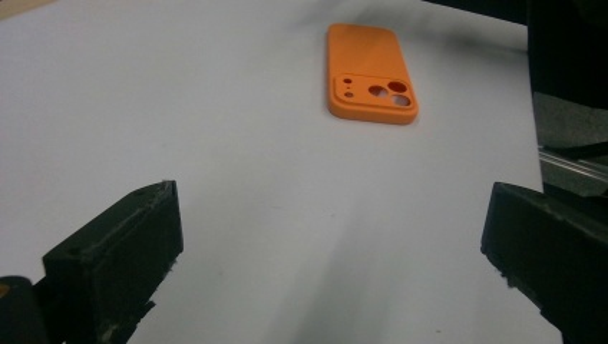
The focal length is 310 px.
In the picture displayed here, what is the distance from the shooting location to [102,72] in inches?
10.36

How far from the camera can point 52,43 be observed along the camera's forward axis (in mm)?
283

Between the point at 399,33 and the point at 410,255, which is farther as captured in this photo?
the point at 399,33

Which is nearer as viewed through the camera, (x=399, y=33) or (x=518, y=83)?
(x=518, y=83)

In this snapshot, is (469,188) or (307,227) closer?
(307,227)

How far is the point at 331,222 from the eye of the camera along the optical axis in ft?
0.623

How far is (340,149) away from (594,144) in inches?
65.85

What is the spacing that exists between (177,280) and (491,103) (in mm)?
301

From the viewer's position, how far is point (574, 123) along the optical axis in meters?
1.427

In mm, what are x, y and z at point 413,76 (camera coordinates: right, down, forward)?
(109, -95, 308)

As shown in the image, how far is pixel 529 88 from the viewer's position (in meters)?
0.318

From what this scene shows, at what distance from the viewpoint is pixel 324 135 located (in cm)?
24.0

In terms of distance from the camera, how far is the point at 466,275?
176 mm

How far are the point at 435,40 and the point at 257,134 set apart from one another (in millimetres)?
262

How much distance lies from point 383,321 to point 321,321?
3.1 cm

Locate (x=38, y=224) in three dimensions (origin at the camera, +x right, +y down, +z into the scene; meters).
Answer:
(-0.146, 0.029, 0.169)

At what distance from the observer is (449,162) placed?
0.235 metres

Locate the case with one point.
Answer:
(369,73)
